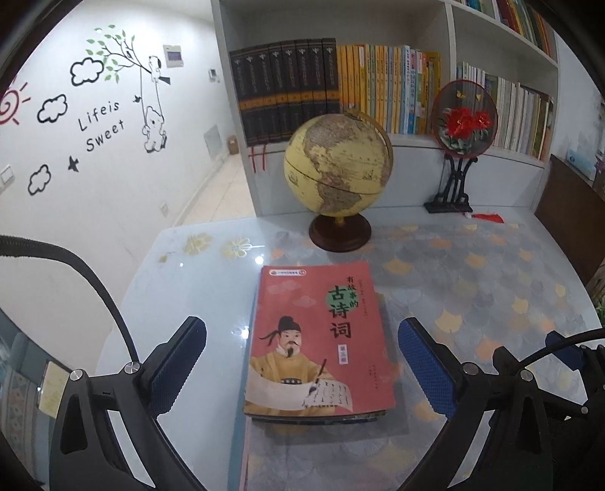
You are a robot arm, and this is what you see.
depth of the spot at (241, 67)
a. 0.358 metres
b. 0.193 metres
a
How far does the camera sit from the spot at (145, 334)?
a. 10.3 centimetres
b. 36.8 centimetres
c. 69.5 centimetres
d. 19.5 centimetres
b
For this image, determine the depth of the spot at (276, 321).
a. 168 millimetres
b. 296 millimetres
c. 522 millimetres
b
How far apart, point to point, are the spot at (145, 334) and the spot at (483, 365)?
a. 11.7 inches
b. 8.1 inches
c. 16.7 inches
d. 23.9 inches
d
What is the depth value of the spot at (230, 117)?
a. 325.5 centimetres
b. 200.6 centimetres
a
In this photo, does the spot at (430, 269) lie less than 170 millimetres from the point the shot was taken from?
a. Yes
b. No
b
